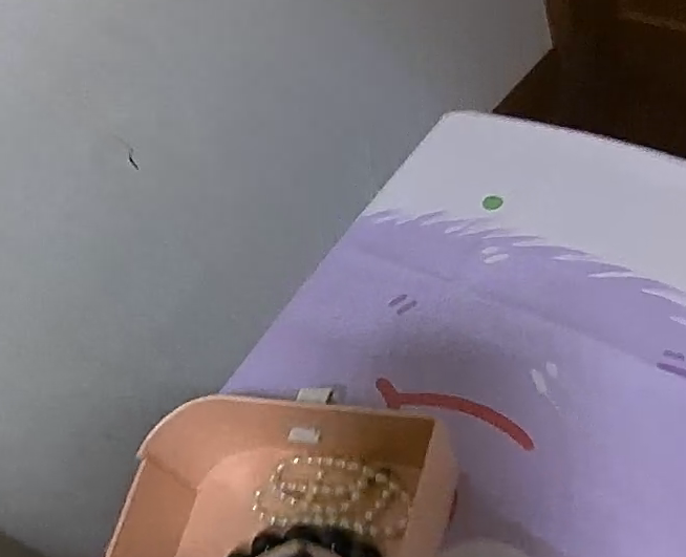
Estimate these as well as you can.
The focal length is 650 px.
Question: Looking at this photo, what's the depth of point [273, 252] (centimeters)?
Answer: About 105.3 centimeters.

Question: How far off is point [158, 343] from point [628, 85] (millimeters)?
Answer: 1298 millimeters

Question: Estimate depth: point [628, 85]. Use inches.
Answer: Looks like 58.6 inches.

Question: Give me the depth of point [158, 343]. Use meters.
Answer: Point [158, 343] sits about 0.925 meters away.

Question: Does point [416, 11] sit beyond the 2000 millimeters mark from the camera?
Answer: no

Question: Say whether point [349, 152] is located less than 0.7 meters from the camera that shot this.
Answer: no

